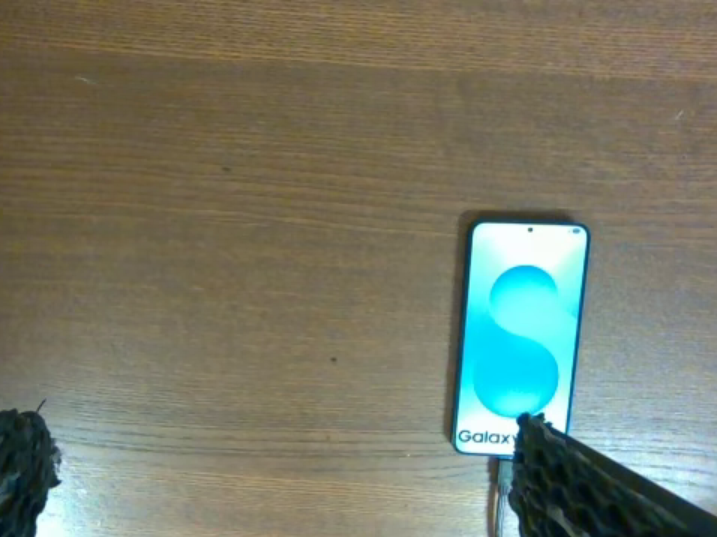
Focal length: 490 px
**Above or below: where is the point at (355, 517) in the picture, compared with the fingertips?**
below

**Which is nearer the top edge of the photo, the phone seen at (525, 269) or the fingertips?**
the phone seen at (525, 269)

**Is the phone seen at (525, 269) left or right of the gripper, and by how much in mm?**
151 to the right

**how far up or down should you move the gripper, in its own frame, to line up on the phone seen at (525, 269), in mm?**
65 down

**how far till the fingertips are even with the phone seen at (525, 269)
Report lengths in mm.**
212

